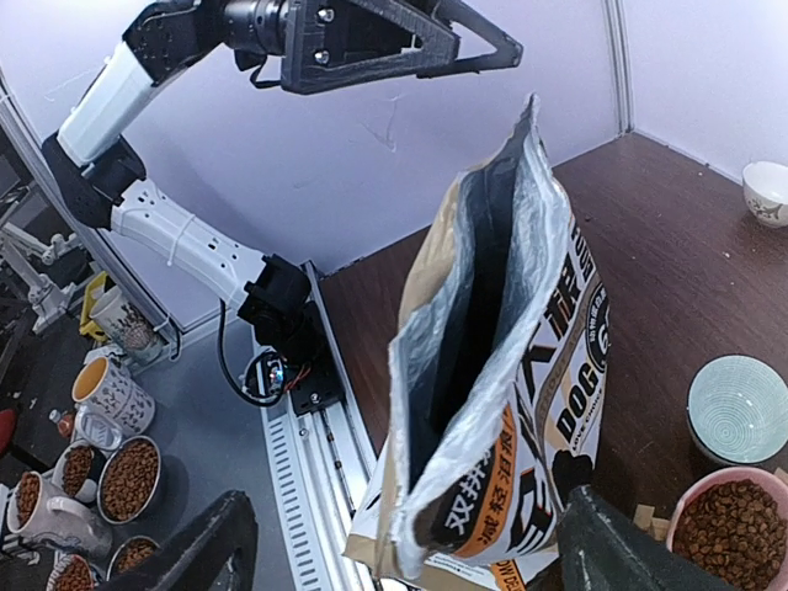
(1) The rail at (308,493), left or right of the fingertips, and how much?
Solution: 0.10 meters to the left
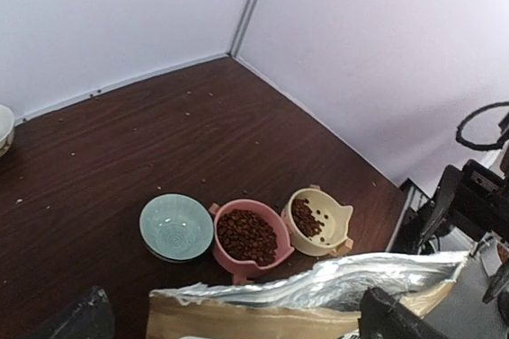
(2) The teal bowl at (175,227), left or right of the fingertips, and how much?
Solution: 0.09 meters to the left
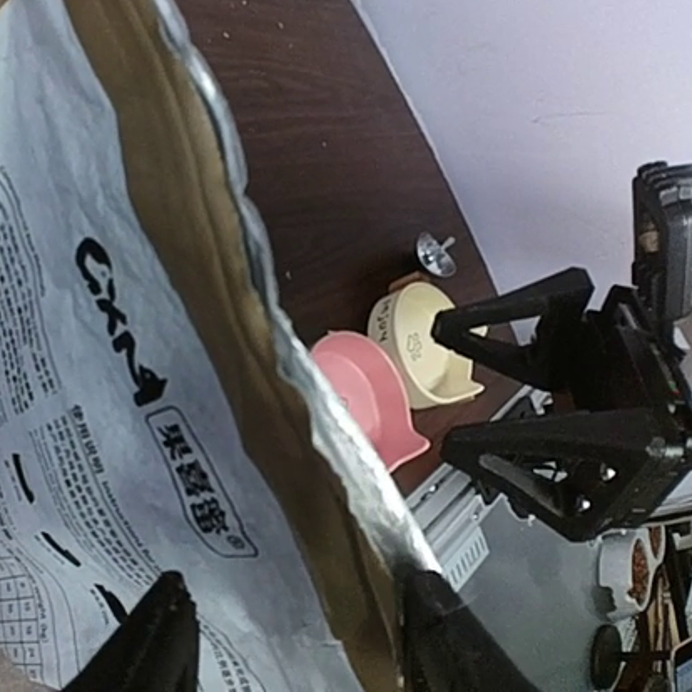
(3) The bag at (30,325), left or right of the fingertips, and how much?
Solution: 0.08 meters to the left
